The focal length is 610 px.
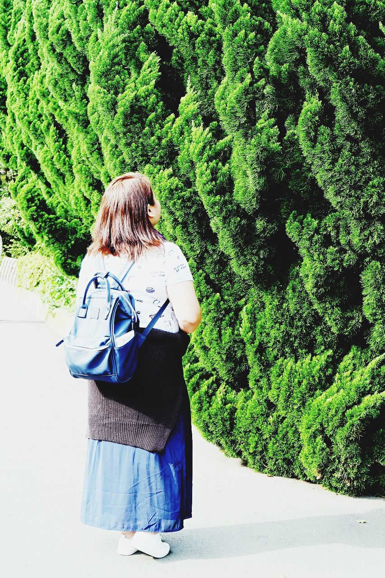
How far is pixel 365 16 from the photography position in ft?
11.6

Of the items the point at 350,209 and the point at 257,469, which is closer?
the point at 350,209

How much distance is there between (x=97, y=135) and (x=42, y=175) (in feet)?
9.99

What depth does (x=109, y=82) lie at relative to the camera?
4.39 metres

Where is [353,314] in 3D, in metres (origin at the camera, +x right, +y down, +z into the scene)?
(1.02, 0.16, 3.87)

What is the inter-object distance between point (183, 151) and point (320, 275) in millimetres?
1235

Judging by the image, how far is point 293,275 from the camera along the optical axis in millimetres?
3992

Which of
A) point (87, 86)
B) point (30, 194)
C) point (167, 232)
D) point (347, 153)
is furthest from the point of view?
point (30, 194)

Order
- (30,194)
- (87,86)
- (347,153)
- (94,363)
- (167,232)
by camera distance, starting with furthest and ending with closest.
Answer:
(30,194), (87,86), (167,232), (347,153), (94,363)

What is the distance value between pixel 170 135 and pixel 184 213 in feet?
1.84

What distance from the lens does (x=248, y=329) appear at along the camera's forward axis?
4176 mm

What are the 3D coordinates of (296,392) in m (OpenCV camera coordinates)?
(0.69, 0.69, 4.05)

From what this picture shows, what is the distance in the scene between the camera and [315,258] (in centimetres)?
375

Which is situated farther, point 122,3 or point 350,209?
point 122,3

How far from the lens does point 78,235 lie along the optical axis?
707 cm

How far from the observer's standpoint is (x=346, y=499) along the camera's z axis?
13.1ft

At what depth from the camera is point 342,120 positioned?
3527mm

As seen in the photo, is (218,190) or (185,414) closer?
(185,414)

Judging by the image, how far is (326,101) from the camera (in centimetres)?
367

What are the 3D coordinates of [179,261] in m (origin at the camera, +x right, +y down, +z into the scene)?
(-0.06, -0.14, 3.03)

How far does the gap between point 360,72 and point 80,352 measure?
2222 millimetres

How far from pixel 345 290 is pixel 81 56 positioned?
338 centimetres

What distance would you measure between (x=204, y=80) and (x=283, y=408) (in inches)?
90.8
